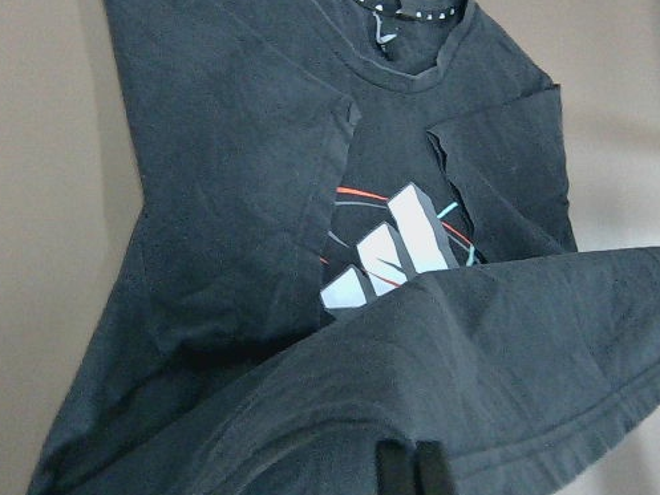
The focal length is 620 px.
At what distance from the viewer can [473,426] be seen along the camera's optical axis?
22.2cm

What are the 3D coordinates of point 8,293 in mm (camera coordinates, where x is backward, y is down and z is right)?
(-300, 22, -151)

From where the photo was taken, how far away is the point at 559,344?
0.257 meters

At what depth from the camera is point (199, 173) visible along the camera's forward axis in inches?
14.39

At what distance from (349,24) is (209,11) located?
0.123m

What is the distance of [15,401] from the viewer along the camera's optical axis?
0.294 metres

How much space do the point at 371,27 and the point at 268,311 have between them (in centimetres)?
25.2

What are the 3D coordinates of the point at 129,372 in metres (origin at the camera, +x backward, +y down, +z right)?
(-0.324, 0.064, -0.103)

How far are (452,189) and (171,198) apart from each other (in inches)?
9.42

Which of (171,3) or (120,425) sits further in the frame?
(171,3)

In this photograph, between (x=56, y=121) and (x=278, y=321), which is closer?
(x=56, y=121)

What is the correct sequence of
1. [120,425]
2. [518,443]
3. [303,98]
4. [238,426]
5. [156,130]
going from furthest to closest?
[303,98]
[156,130]
[120,425]
[518,443]
[238,426]

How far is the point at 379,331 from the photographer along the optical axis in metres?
0.211

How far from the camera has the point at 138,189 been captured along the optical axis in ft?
1.146

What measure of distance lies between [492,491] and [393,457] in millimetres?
98

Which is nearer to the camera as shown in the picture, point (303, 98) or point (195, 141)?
point (195, 141)

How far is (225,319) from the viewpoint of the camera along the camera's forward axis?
0.363m

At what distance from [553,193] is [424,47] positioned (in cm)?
19.9

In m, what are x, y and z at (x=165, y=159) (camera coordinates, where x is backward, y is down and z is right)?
(-0.353, -0.049, -0.092)

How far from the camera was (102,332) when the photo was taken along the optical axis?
0.320 m

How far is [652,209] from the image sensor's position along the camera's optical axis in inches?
29.82

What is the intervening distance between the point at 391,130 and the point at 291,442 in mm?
323

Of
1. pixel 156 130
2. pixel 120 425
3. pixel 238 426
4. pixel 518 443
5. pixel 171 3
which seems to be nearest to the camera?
pixel 238 426
